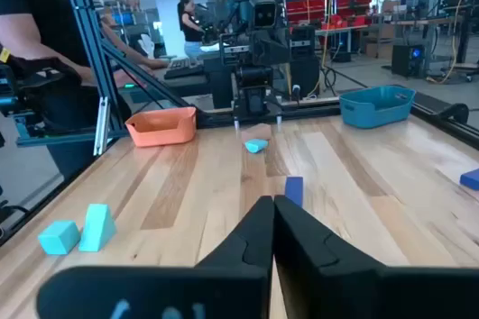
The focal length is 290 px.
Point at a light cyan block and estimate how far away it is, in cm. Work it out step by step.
Position in the image: (58, 238)
Endpoints: (52, 223), (67, 252)
Size in the image = √((67 - 52)² + (252 - 223)²) = 33 px
Actual size ≈ 4.1 cm
Depth = focal length × actual size / size in the image = 290 × 4.1 / 33 = 36.0 cm
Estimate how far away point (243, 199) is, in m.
0.43
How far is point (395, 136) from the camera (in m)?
0.58
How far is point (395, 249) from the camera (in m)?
0.31
